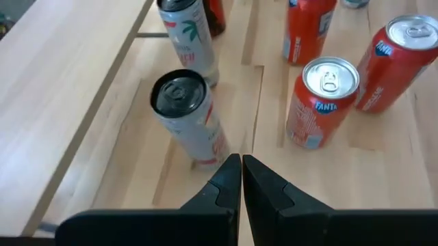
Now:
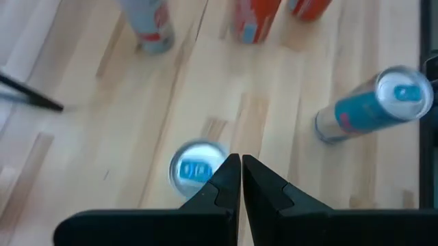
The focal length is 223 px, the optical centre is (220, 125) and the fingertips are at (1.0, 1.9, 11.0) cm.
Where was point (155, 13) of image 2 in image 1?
[213, 144]
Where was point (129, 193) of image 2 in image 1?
out of view
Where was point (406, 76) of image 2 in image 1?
out of view
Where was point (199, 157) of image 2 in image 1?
out of view
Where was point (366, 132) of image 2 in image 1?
out of view
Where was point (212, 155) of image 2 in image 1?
out of view
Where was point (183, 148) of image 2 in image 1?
out of view
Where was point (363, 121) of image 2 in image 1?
out of view
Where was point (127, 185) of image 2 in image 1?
out of view
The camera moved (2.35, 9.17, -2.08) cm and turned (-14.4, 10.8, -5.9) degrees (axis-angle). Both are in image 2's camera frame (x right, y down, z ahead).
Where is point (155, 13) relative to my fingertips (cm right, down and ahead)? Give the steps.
In image 1: (213, 144)
Lens distortion: small
Without the rotation = (213, 144) rotated by (14.4, -10.8, 5.9) degrees = (171, 84)
Shift in y = 84 - 13 = 71 px
Pixels from centre = 84 - 125 = -41 px
Depth = (focal length * move down - pixels from centre * move ahead) / shift = (223 * 9.17 - (-41) * (-2.08)) / 71 = (2044.91 - 85.28) / 71 = 1959.63 / 71 = 27.6 cm
Right of the camera ≈ -8.2 cm
Down from the camera ≈ -14.1 cm
Offset = (right, down, depth) - fingertips = (-8.2, -14.1, 27.6) - (1.0, 1.9, 11.0) = (-9.2, -16.0, 16.6) cm
Between the fingers? no
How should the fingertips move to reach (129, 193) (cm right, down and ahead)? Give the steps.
In image 1: out of view, so can't triangulate
Depth by eye ≈ 29.3 cm
Right of the camera ≈ -12.2 cm
Down from the camera ≈ 9.1 cm
Offset = (right, down, depth) - fingertips = (-12.2, 9.1, 29.3) - (1.0, 1.9, 11.0) = (-13.2, 7.2, 18.3) cm
Between the fingers? no
